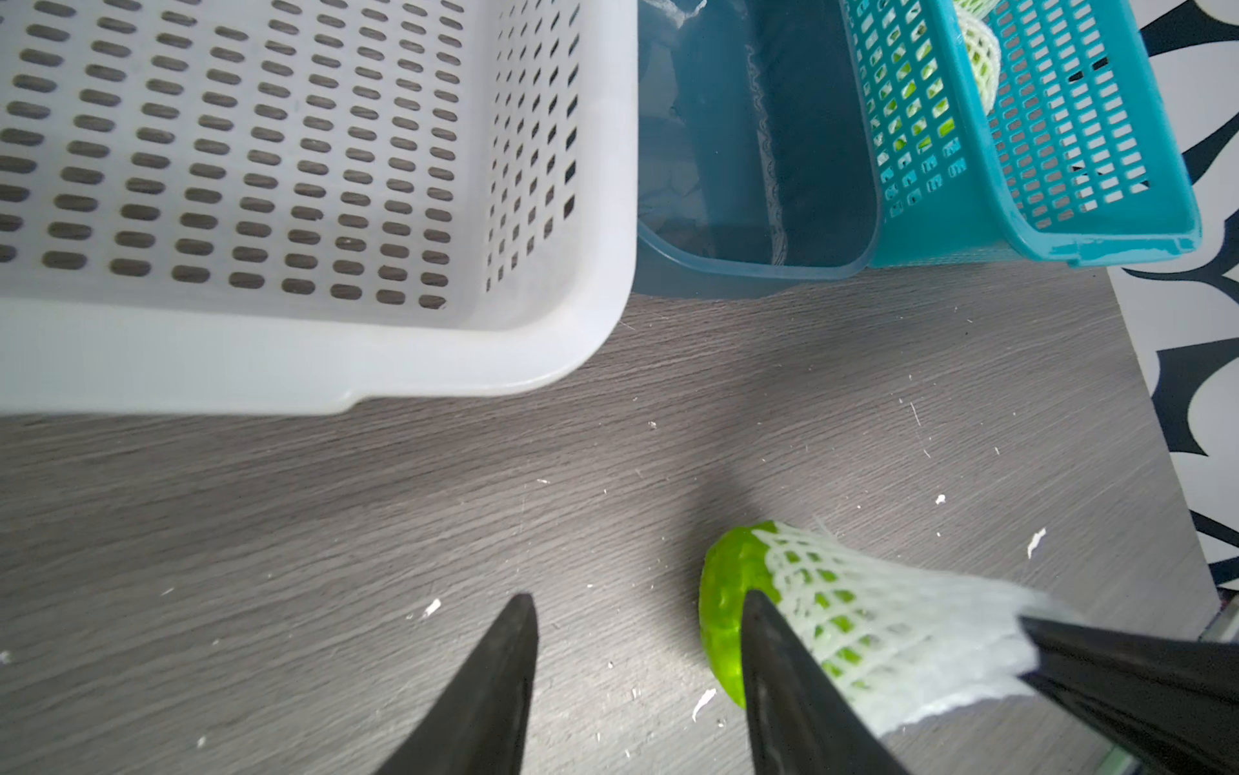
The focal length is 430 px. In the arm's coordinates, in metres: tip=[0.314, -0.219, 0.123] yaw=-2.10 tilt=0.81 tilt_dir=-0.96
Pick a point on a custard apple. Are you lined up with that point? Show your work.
Custard apple: at (728, 590)
Where the gripper would land if it went straight down: (533, 556)
Gap right in the picture ≈ 0.072 m
Gap up in the picture ≈ -0.011 m
Picture right, in the arm's axes = (cos(yaw), sin(yaw)) = (cos(-2.10), sin(-2.10)) = (-0.505, -0.863)
Picture up, in the arm's axes = (-sin(yaw), cos(yaw)) = (0.863, -0.505)
Move = gap right · picture right + gap up · picture up = 0.072 · (-0.505, -0.863) + (-0.011) · (0.863, -0.505) = (-0.046, -0.057) m
Target = tip + move = (0.314, -0.219) + (-0.046, -0.057) = (0.268, -0.276) m
Distance to move = √((-0.046)² + (-0.057)²) = 0.073 m
Lined up (within 0.02 m)? 0.073 ≥ 0.02, so no
